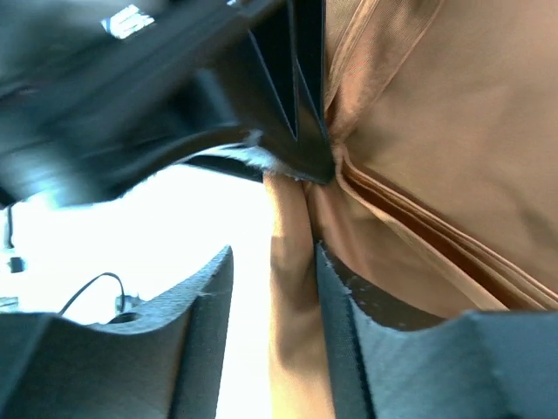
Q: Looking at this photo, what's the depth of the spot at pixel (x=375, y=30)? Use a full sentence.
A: The photo places the spot at pixel (x=375, y=30) at a depth of 13.7 cm.
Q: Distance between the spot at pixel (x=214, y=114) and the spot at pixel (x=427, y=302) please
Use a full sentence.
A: The spot at pixel (x=427, y=302) lies at a distance from the spot at pixel (x=214, y=114) of about 10.8 cm.
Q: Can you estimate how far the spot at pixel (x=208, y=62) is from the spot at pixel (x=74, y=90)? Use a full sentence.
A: The actual distance between the spot at pixel (x=74, y=90) and the spot at pixel (x=208, y=62) is close to 2.5 cm.
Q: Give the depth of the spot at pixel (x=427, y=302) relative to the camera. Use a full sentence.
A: The range from the camera to the spot at pixel (x=427, y=302) is 13.1 cm.
